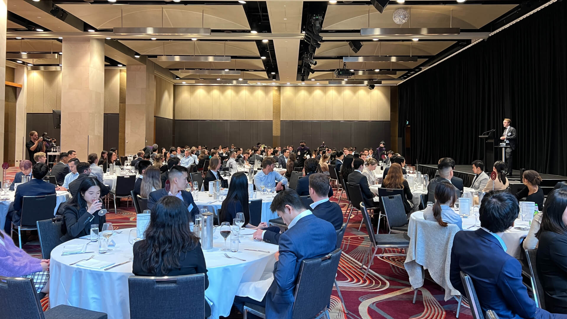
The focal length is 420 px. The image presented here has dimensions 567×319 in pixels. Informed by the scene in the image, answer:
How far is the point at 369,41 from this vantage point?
50.3ft

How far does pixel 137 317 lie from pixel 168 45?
15.9m

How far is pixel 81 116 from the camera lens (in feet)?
44.4

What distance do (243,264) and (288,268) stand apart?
51 centimetres

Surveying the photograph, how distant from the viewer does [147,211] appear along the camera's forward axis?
142 inches

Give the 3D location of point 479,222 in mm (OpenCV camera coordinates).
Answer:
(2142, 686, 4570)

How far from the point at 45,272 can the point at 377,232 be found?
508 centimetres

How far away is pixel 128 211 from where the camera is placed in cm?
955

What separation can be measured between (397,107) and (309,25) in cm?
1481

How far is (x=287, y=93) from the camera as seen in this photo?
25438mm

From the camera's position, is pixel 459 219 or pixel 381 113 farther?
pixel 381 113

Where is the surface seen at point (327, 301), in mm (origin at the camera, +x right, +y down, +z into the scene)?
(307, 986, 2906)

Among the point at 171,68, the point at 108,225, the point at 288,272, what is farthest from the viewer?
the point at 171,68

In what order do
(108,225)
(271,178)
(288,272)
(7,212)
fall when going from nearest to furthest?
(288,272) → (108,225) → (7,212) → (271,178)

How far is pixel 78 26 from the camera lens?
42.5 ft

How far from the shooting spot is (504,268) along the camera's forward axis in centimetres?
230

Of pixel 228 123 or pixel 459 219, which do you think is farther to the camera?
pixel 228 123

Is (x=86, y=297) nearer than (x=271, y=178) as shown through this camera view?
Yes

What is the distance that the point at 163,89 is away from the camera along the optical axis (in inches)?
889

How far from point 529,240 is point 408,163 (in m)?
20.6

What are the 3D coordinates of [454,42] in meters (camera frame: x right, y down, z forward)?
(6.40, -4.36, 15.66)

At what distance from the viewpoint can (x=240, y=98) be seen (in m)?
25.5

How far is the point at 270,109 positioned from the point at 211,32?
11.6m
